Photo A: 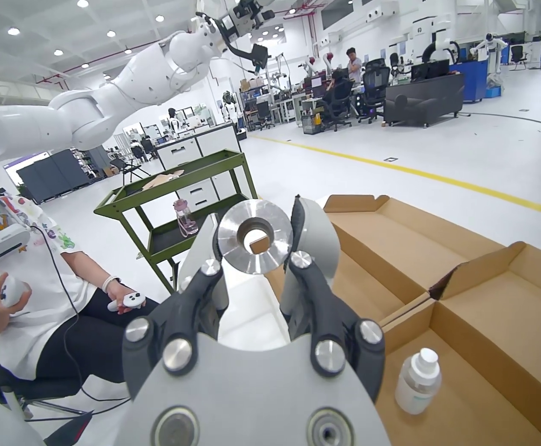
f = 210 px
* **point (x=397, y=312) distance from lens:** 11.8 in.
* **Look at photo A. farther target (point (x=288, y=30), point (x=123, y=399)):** Point (x=288, y=30).
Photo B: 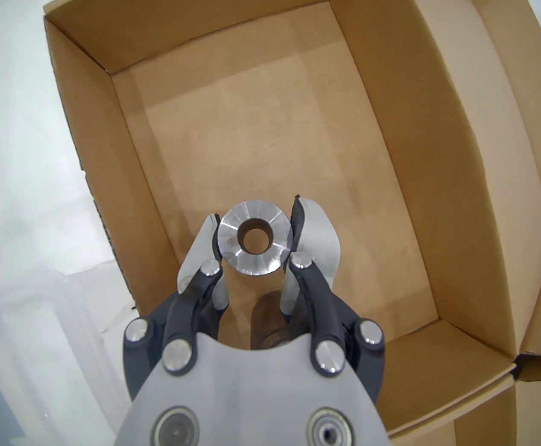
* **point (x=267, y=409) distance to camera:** 1.9 in.
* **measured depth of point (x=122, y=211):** 4.8 in.
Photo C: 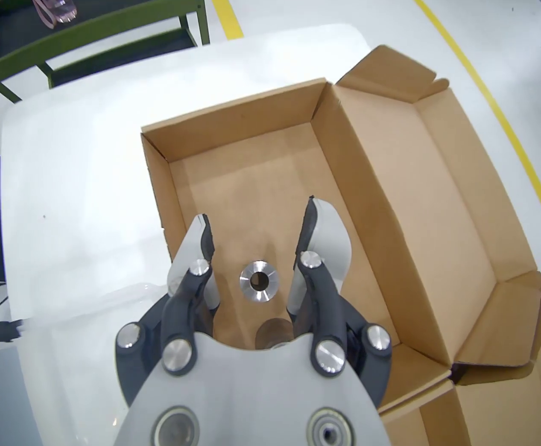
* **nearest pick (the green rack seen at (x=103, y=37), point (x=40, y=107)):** Point (x=40, y=107).
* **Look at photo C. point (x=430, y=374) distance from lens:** 7.2 in.
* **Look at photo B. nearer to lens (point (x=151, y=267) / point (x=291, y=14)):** Point (x=151, y=267).
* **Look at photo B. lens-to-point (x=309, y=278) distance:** 3.3 in.
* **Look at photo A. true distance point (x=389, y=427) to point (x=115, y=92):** 31.0 in.
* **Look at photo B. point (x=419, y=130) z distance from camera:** 5.4 in.
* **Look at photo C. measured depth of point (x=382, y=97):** 10.4 in.
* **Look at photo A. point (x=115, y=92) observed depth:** 17.1 in.
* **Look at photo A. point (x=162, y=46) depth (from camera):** 17.3 in.
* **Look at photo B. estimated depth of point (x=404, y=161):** 6.3 in.
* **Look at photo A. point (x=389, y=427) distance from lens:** 9.8 in.
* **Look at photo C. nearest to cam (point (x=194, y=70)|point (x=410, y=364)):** Point (x=410, y=364).
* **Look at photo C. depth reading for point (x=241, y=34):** 41.0 in.
